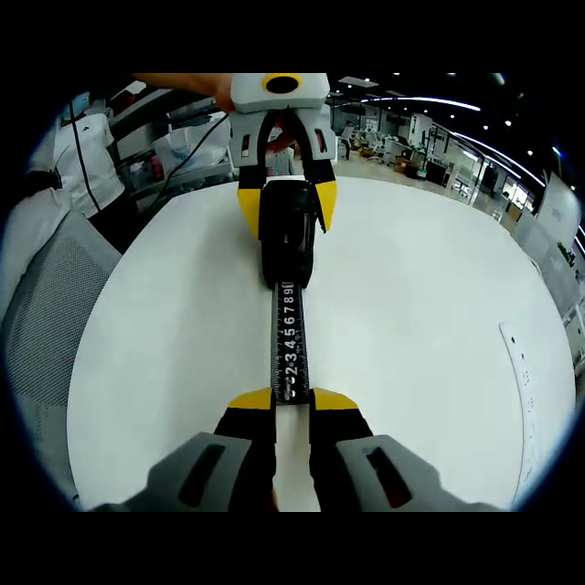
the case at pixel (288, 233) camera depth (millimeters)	143
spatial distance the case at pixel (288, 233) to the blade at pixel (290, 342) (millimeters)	81
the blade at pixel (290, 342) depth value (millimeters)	132
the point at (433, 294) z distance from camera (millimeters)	178
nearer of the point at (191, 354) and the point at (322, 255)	point at (191, 354)
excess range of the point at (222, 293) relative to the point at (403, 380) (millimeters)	55
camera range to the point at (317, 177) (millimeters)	146
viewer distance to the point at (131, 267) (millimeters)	217
